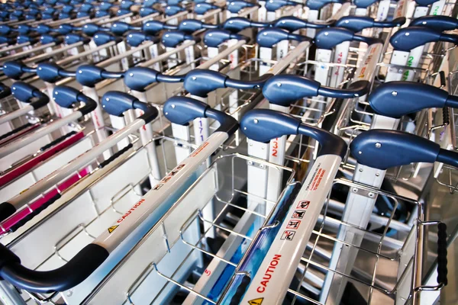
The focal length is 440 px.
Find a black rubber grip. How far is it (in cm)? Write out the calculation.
Position in the image: (442, 254)
Edges: (441, 223), (444, 285)
Span in pixels = √((444 - 441)² + (285 - 223)²) = 62 px
True span ≈ 13.0 cm
Distance from the camera = focal length × true span / span in pixels = 440 × 13.0 / 62 = 92.3 cm
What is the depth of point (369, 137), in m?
1.03
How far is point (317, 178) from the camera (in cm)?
95.5
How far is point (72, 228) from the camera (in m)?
1.25
